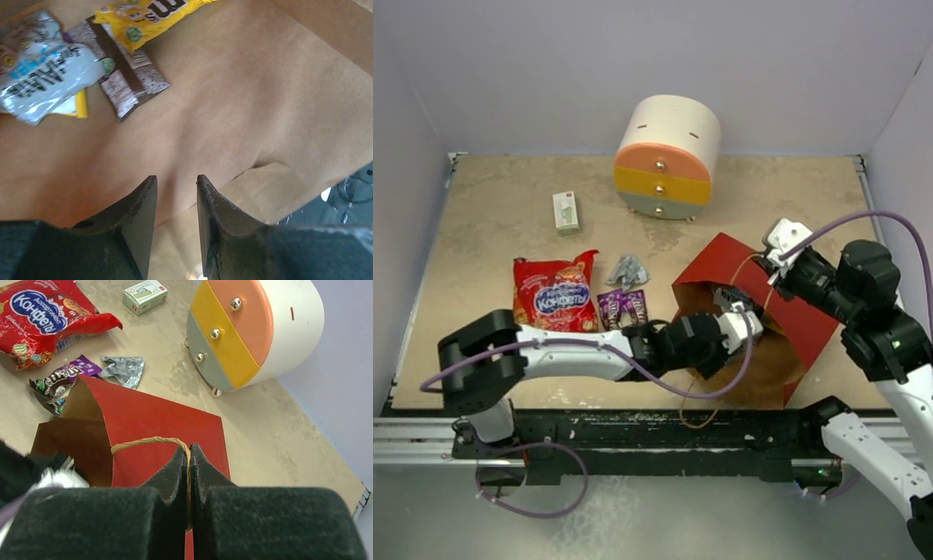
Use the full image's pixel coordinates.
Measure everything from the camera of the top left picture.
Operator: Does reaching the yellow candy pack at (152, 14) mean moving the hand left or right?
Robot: left
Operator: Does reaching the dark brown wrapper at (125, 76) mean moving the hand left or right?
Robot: left
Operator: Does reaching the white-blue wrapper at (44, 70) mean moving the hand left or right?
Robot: left
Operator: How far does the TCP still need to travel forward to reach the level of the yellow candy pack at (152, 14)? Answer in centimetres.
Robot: 16.7 cm
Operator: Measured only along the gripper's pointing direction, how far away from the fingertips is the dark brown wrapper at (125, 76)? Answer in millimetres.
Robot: 115 mm
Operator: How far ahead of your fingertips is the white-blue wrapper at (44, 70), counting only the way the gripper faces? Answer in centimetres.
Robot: 10.6 cm
